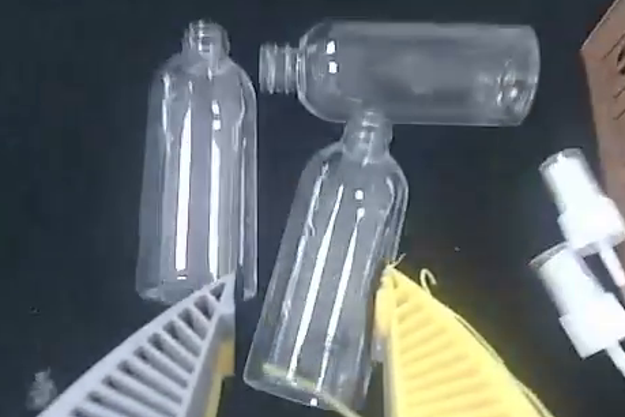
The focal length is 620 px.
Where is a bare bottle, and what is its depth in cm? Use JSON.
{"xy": [198, 210], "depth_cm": 21.7}
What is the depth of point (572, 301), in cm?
24.0
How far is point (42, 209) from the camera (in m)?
0.25
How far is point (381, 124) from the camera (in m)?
0.25
